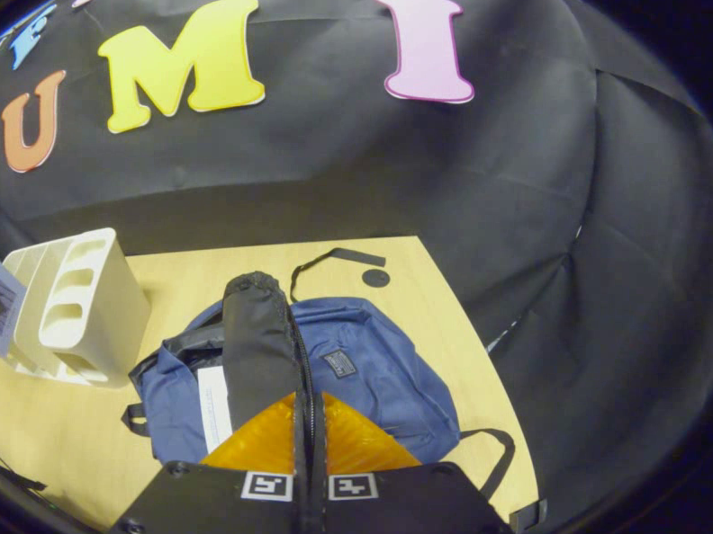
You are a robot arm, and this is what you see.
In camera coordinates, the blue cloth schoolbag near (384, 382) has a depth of 13.8 inches.
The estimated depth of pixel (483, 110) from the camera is 18.4 inches.
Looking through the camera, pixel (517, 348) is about 31.3 inches away.
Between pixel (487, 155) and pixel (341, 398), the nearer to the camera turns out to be pixel (341, 398).
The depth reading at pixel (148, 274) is 22.8 inches.
